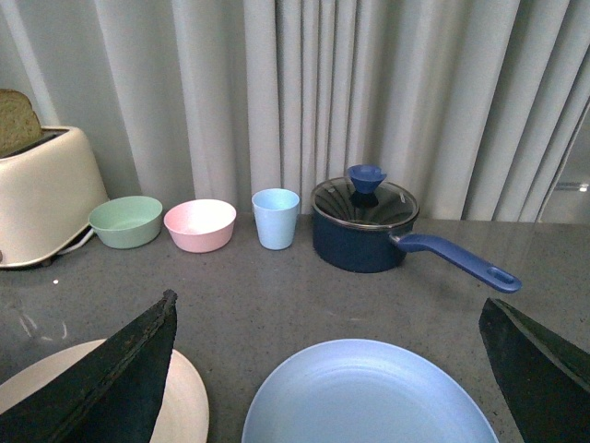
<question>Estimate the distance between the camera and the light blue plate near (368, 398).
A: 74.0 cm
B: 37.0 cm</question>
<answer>B</answer>
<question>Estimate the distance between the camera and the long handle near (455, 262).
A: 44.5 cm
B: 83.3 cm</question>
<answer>A</answer>
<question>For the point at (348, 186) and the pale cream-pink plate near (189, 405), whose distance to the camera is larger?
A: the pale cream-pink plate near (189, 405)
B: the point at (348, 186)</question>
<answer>B</answer>
